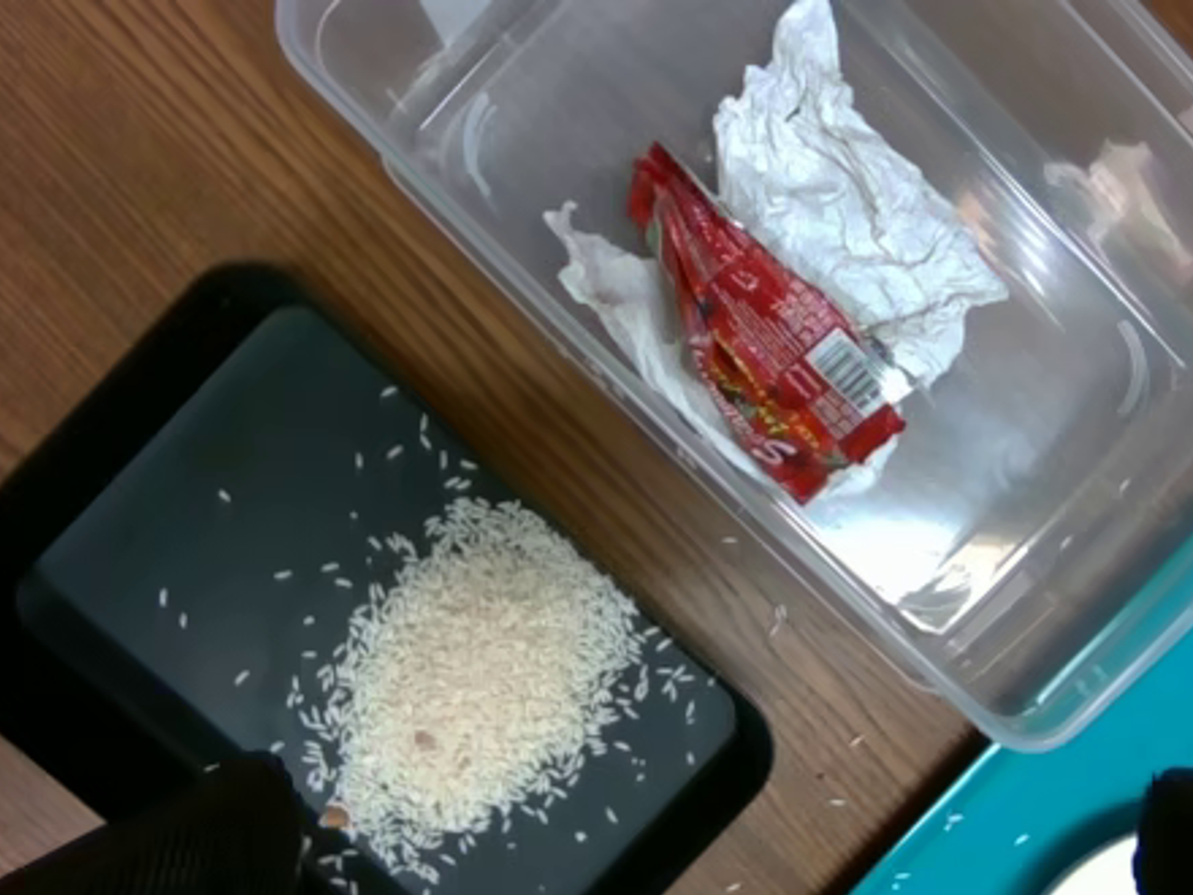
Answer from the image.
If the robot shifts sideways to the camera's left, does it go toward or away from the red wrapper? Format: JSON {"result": "away from"}
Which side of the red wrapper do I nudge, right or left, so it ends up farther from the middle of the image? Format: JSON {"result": "left"}
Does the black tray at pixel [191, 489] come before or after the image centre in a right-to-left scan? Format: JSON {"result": "after"}
